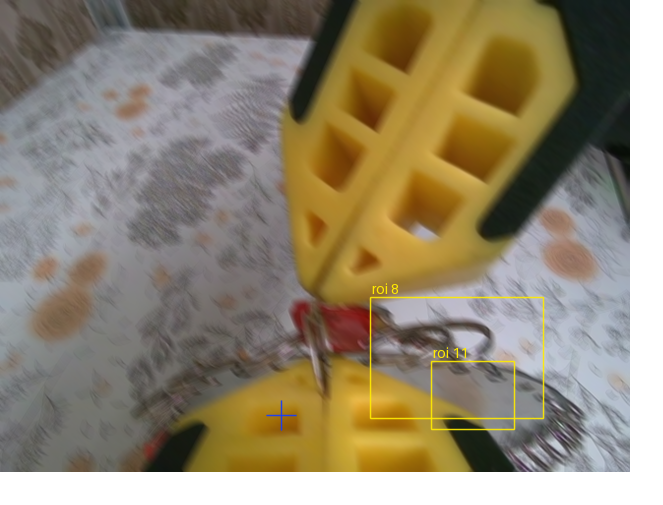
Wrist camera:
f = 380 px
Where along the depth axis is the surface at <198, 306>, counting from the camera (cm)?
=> approx. 29.4 centimeters
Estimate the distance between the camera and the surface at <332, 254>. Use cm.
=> approx. 7.6 centimeters
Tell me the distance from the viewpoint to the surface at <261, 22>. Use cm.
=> approx. 62.2 centimeters
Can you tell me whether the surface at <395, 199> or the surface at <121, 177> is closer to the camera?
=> the surface at <395, 199>
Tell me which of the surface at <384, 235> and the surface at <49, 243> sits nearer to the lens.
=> the surface at <384, 235>
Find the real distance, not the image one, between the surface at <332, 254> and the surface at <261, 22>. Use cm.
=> approx. 65.7 centimeters
